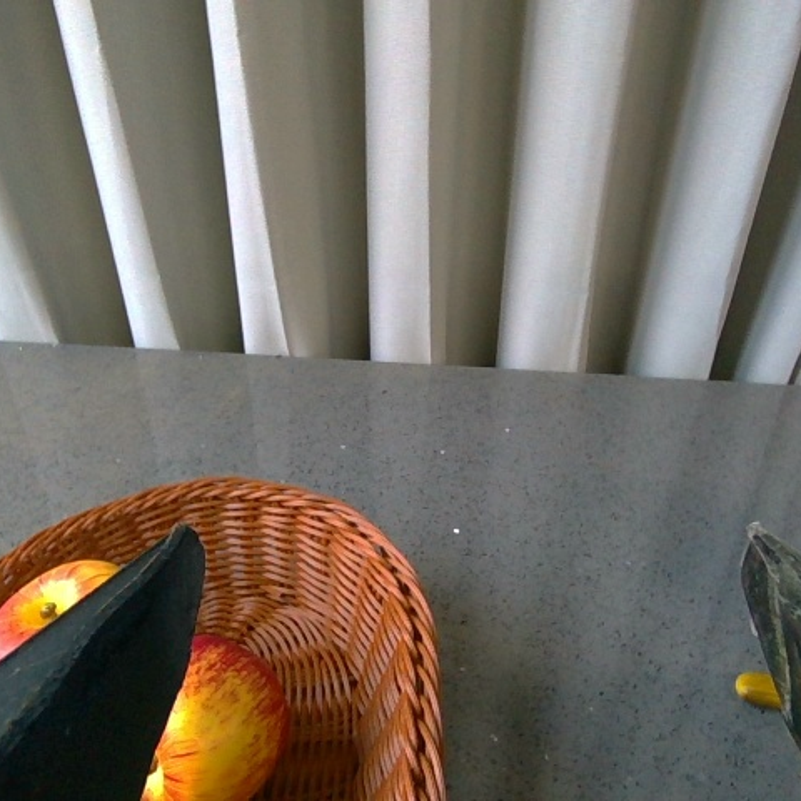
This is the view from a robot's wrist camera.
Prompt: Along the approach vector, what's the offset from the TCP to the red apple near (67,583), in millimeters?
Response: Roughly 156 mm.

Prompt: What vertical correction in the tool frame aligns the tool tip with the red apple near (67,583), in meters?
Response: 0.161 m down.

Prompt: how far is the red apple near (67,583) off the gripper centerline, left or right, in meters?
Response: 0.171 m left.

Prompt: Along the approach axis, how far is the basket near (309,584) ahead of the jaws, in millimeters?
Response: Roughly 207 mm.

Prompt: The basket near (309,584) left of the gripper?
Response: Yes.

